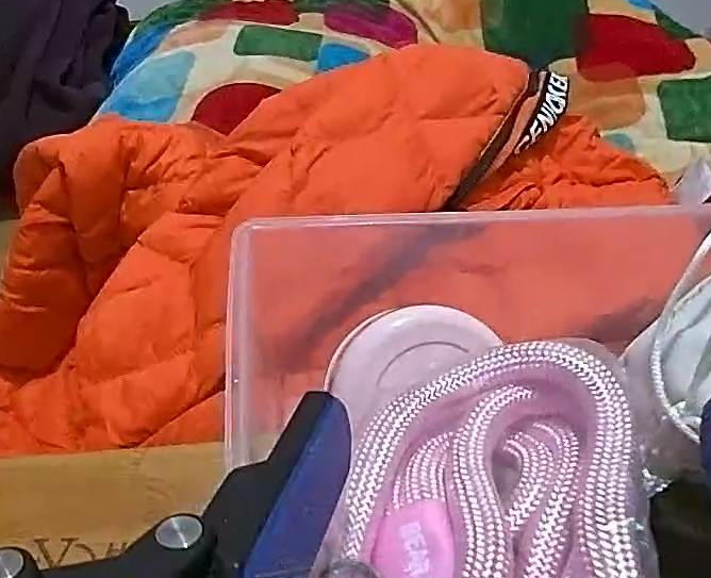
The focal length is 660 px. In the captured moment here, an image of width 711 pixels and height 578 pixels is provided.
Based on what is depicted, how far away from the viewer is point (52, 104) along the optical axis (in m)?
0.754

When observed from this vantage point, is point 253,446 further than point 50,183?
No

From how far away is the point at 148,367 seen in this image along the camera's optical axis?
11.34 inches

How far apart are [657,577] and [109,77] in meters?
0.955

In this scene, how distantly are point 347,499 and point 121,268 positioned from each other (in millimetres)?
233

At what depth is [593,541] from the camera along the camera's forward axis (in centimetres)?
11.4

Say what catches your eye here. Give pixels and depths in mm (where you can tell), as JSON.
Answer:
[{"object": "colourful blanket", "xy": [634, 58], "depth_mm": 744}, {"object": "bagged pink rope", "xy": [496, 537]}, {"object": "orange puffer jacket", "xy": [187, 271], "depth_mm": 317}, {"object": "pink round case", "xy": [412, 346], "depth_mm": 196}, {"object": "clear plastic bin", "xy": [274, 292]}]

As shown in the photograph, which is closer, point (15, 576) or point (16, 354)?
point (15, 576)

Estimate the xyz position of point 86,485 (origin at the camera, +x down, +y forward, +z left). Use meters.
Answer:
(0.072, 0.221, 0.103)

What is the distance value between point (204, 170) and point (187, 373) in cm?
13.1

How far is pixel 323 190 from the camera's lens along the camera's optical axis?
306 millimetres

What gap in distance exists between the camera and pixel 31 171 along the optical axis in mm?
389

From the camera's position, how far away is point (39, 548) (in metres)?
0.202

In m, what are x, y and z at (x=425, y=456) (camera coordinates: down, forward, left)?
(0.040, 0.152, -0.015)

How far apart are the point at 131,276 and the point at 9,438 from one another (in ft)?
0.536

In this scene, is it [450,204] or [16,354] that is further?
[16,354]

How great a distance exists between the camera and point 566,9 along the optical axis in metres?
0.832

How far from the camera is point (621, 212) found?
0.217 metres
